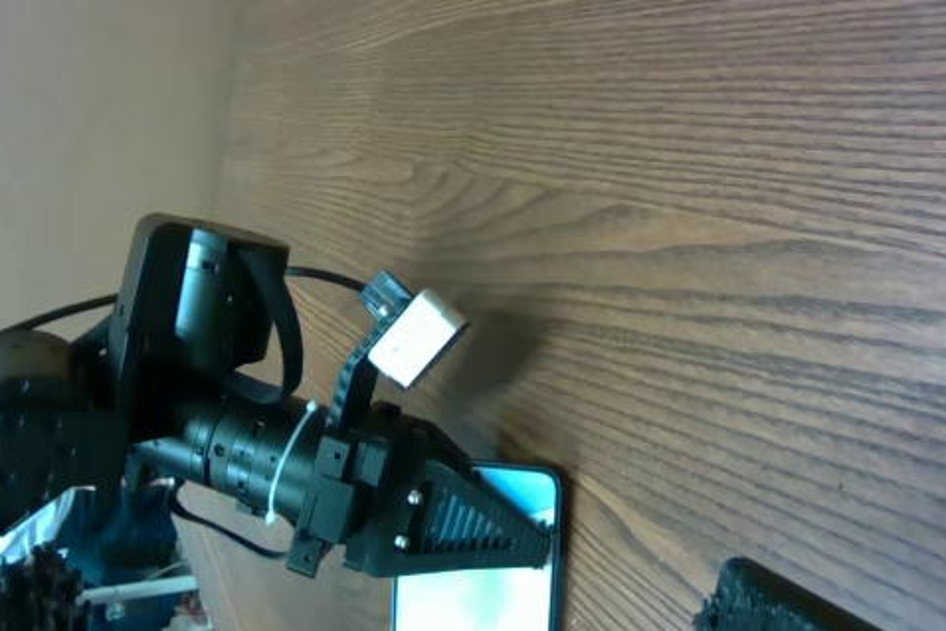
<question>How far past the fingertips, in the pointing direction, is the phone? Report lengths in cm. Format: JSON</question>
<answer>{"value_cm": 17.0}</answer>
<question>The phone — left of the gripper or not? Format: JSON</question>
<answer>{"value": false}</answer>
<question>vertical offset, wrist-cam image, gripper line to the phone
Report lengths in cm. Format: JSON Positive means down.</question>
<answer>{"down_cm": 18.6}</answer>
